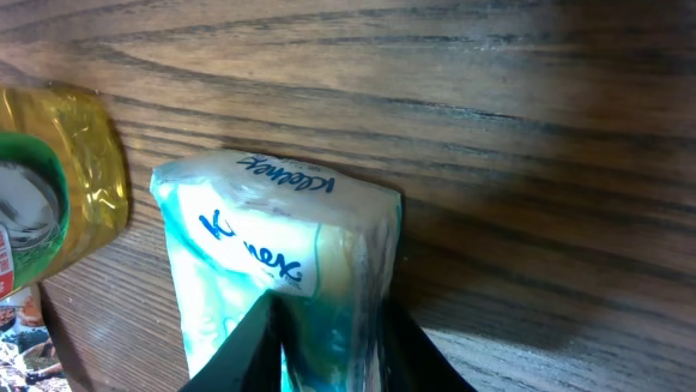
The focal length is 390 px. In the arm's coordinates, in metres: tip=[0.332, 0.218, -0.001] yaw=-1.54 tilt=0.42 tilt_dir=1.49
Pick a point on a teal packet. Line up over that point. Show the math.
Teal packet: at (282, 228)
Where the gripper would land: (340, 317)
Offset right in the picture ≈ -0.008 m
Offset up in the picture ≈ 0.028 m
Picture right, in the arm's axes = (cos(yaw), sin(yaw)) = (cos(-1.54), sin(-1.54)) = (0.031, -1.000)
Picture up, in the arm's axes = (-sin(yaw), cos(yaw)) = (1.000, 0.031)
Move = offset right * picture right + offset up * picture up = -0.008 * (0.031, -1.000) + 0.028 * (1.000, 0.031) = (0.028, 0.009) m
Goal = tip + move = (0.332, 0.218) + (0.028, 0.009) = (0.360, 0.227) m
Length of the move = sqrt(0.028^2 + 0.009^2) = 0.029 m
Lined up before moving (within 0.02 m)? 0.029 >= 0.02, so no
